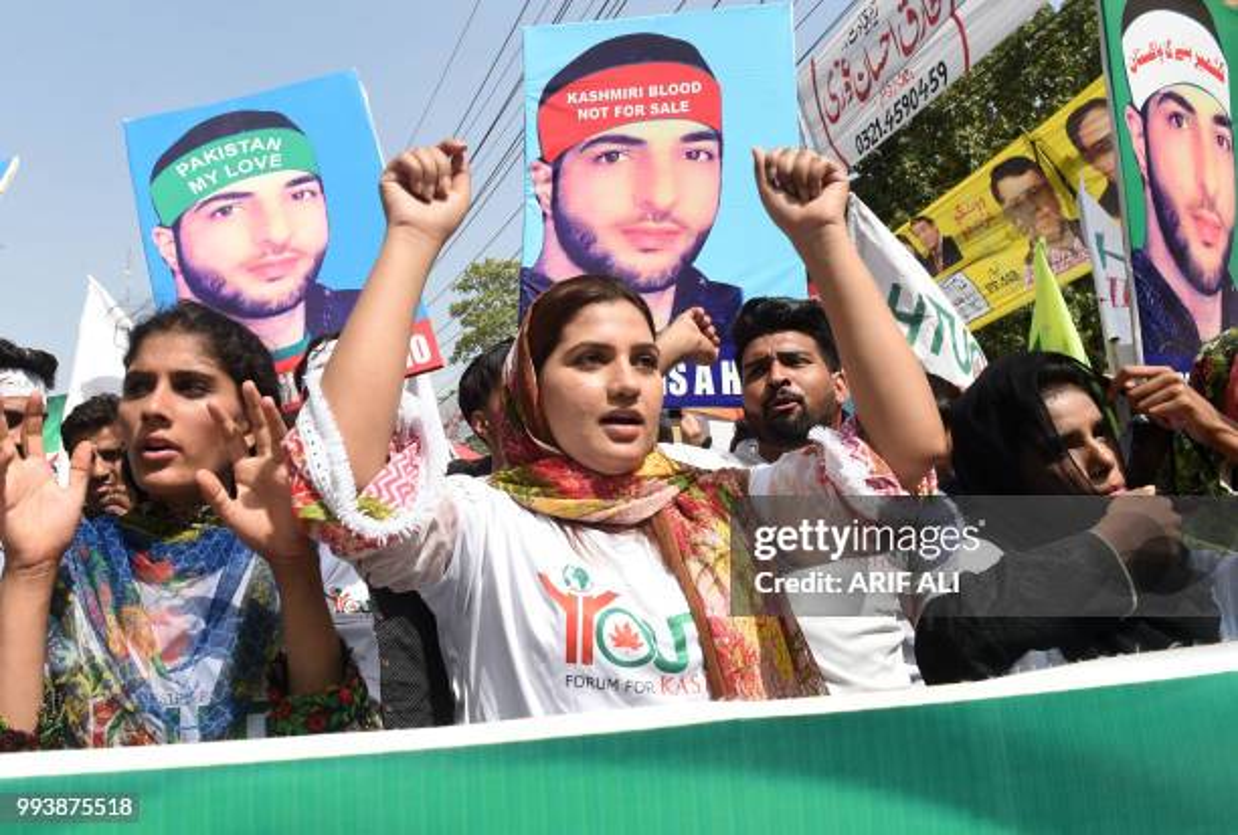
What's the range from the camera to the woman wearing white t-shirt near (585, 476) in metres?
2.25
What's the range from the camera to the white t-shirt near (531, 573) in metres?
2.18
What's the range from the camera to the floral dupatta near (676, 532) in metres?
2.22
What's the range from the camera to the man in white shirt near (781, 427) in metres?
3.36
